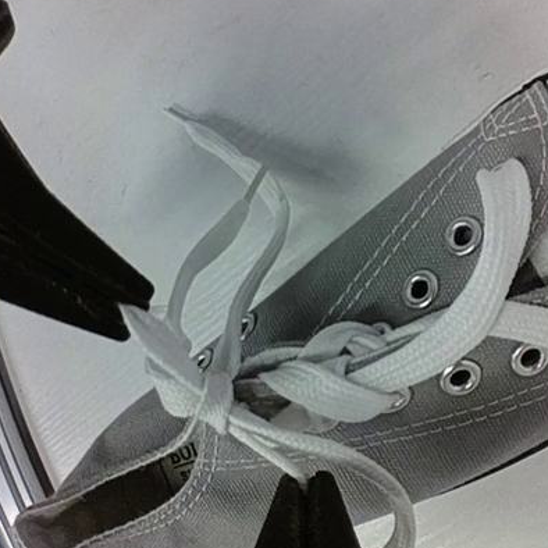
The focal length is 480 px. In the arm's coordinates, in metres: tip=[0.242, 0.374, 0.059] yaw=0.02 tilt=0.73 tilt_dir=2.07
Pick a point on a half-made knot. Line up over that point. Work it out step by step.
Half-made knot: at (206, 392)
Going straight down, the gripper lands at: (338, 472)
Gap right in the picture ~ -0.019 m
Gap up in the picture ~ 0.021 m
Picture right, in the arm's axes = (cos(yaw), sin(yaw)) = (cos(0.02), sin(0.02)) = (1.000, 0.020)
Picture up, in the arm's axes = (-sin(yaw), cos(yaw)) = (-0.020, 1.000)
Move = gap right * picture right + gap up * picture up = -0.019 * (1.000, 0.020) + 0.021 * (-0.020, 1.000) = (-0.019, 0.021) m
Target = tip + move = (0.242, 0.374) + (-0.019, 0.021) = (0.223, 0.395) m
Distance to move = sqrt((-0.019)**2 + 0.021**2) = 0.028 m
Lined up to begin with (within 0.02 m)? 0.028 >= 0.02, so no
